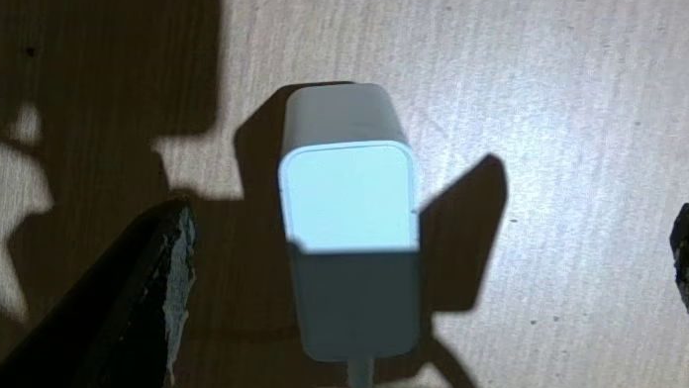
Input: Determine whether the spot at pixel x=244, y=276 is located at a distance greater than 25 centimeters from the camera.
Output: No
Input: How far off is the spot at pixel x=531, y=172 from whoever took this picture? I need it in centimetres. No need to be exact. Use a full sentence.
Output: Seen from the camera, the spot at pixel x=531, y=172 lies at a depth of 18 centimeters.
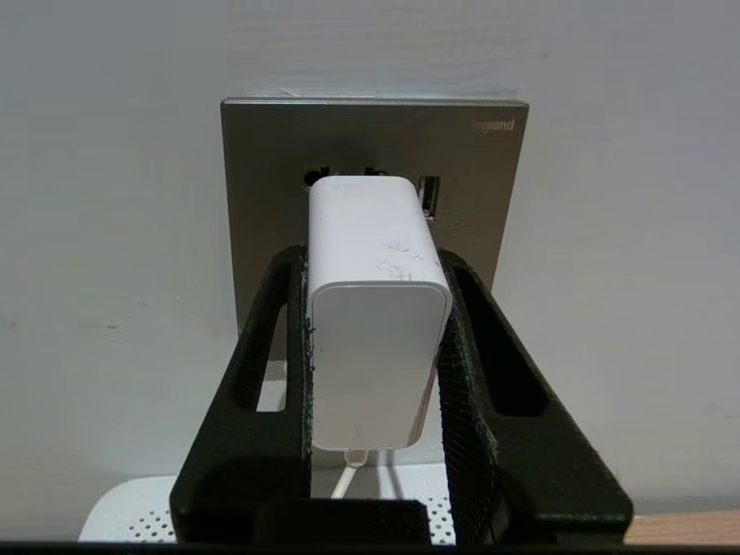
Input: Determine whether the spot at pixel x=112, y=341 is located at a distance greater than 40 centimeters from the camera.
Output: No
Input: How far off is the spot at pixel x=685, y=329 from whoever took this picture? I need it in centimetres. No need to be exact. Use a full sentence.
Output: Seen from the camera, the spot at pixel x=685, y=329 lies at a depth of 21 centimeters.
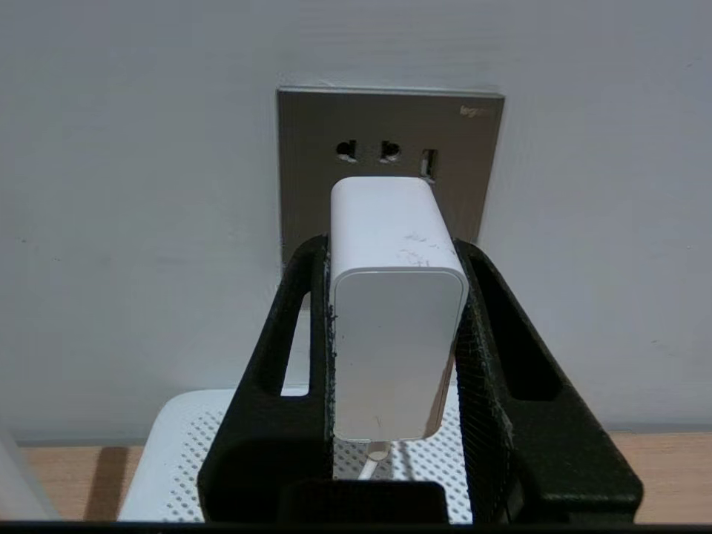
Input: Determine whether the spot at pixel x=564, y=338 is located at a distance greater than 13 centimeters from the camera.
Output: Yes
Input: How far off is the spot at pixel x=397, y=123 from whoever took this picture? I need it in centimetres. No need to be exact. Use a full sentence.
Output: Seen from the camera, the spot at pixel x=397, y=123 lies at a depth of 19 centimeters.
